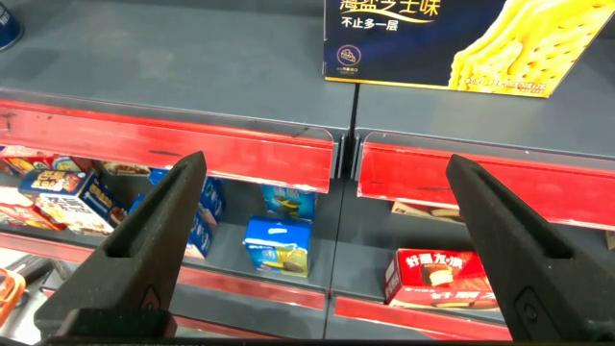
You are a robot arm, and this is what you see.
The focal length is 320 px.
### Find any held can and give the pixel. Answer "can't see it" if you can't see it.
can't see it

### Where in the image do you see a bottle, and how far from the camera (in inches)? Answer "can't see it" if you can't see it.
can't see it

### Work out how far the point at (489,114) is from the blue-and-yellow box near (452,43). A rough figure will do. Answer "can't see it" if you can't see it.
Straight line: 2 inches.

